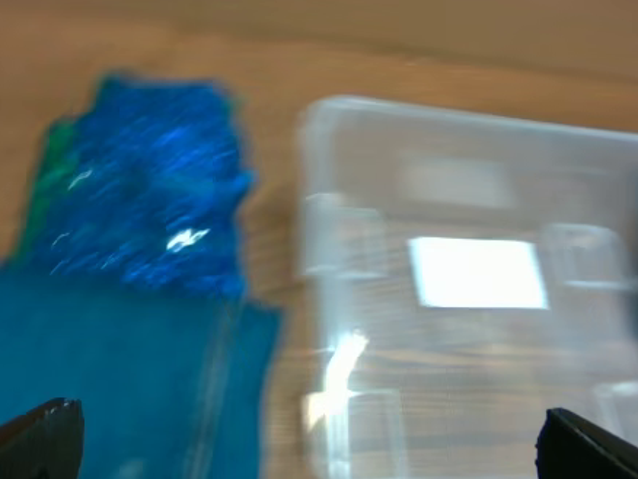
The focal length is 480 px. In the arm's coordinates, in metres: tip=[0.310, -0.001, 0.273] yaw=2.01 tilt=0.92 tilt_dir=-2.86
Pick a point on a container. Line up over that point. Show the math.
Container: at (536, 271)
Spot straight below the gripper: (226, 469)
Offset right in the image ≈ 0.296 m
Offset up in the image ≈ 0.189 m
Image right, in the arm's axes = (cos(yaw), sin(yaw)) = (cos(2.01), sin(2.01)) = (-0.425, 0.905)
Image up, in the arm's axes = (-sin(yaw), cos(yaw)) = (-0.905, -0.425)
Move = offset right × image right + offset up × image up = 0.296 × (-0.425, 0.905) + 0.189 × (-0.905, -0.425) = (-0.297, 0.188) m
Goal = tip + move = (0.310, -0.001) + (-0.297, 0.188) = (0.013, 0.187) m
Length of the move = √((-0.297)² + 0.188²) = 0.352 m
Lined up before the move (within 0.02 m)? 0.352 ≥ 0.02, so no
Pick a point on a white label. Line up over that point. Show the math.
White label: at (472, 272)
Spot straight below the gripper: (226, 469)
Offset right in the image ≈ 0.222 m
Offset up in the image ≈ 0.180 m
Image right, in the arm's axes = (cos(yaw), sin(yaw)) = (cos(2.01), sin(2.01)) = (-0.425, 0.905)
Image up, in the arm's axes = (-sin(yaw), cos(yaw)) = (-0.905, -0.425)
Move = offset right × image right + offset up × image up = 0.222 × (-0.425, 0.905) + 0.180 × (-0.905, -0.425) = (-0.257, 0.124) m
Goal = tip + move = (0.310, -0.001) + (-0.257, 0.124) = (0.053, 0.123) m
Length of the move = √((-0.257)² + 0.124²) = 0.285 m
Lined up before the move (within 0.02 m)? 0.285 ≥ 0.02, so no
